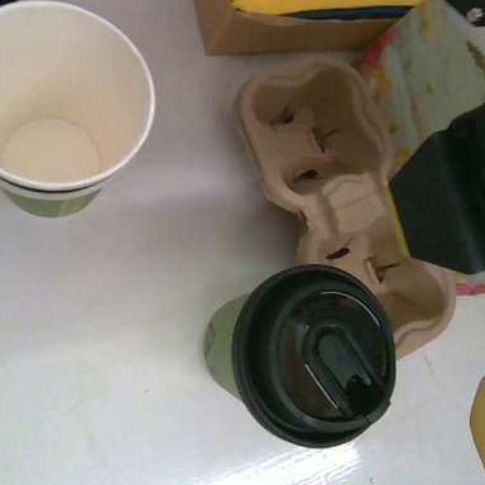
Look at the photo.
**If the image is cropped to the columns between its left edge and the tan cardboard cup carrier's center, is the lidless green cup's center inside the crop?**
yes

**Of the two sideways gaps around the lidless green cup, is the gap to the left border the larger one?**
no

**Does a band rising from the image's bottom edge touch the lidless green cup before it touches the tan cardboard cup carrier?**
no

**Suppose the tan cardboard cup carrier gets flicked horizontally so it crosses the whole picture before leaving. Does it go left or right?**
left

